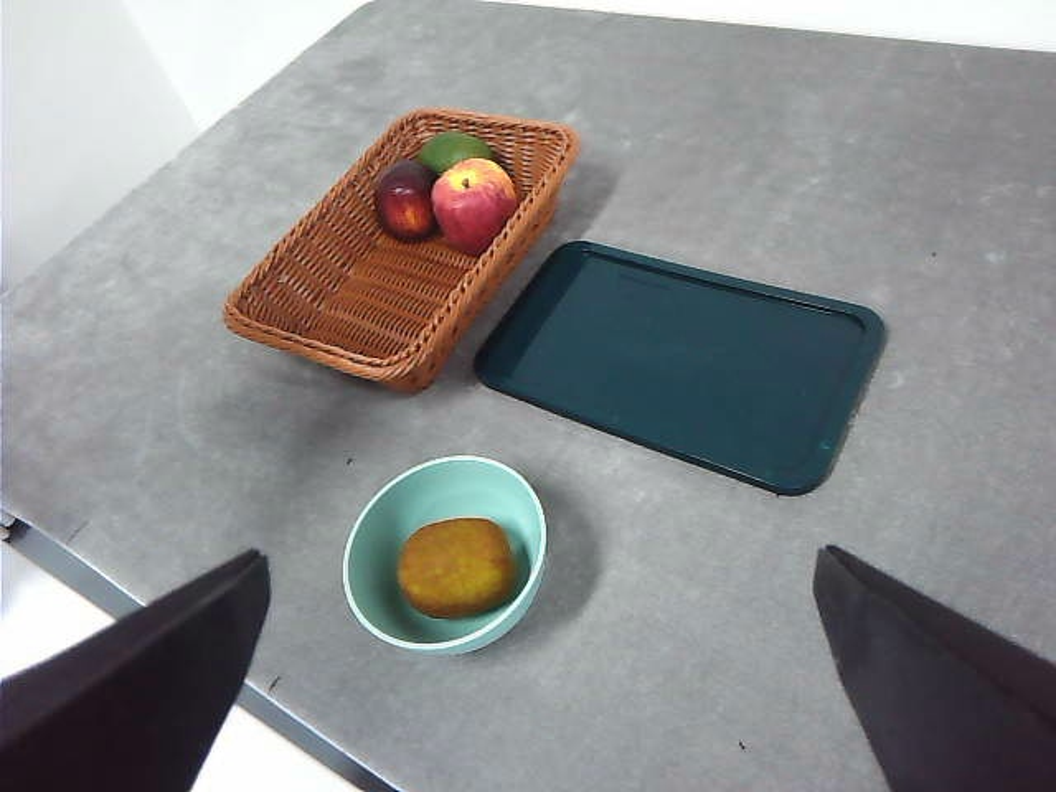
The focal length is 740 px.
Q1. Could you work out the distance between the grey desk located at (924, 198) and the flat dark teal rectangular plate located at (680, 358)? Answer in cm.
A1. 24.5

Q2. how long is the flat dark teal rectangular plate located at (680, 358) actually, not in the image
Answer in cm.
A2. 26.9

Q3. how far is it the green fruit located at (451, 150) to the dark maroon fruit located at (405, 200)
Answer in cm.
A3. 6.3

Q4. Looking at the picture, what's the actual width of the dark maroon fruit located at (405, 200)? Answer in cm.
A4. 4.7

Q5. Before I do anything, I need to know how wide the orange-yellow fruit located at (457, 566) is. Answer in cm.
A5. 6.9

